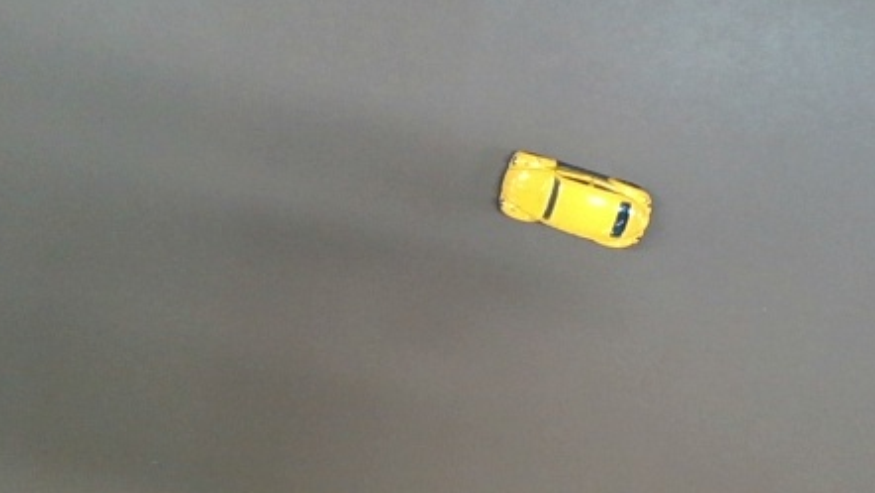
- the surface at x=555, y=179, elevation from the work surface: 4 centimeters
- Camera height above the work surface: 55 centimeters
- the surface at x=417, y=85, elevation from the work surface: 0 centimeters
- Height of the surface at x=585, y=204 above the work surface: 4 centimeters
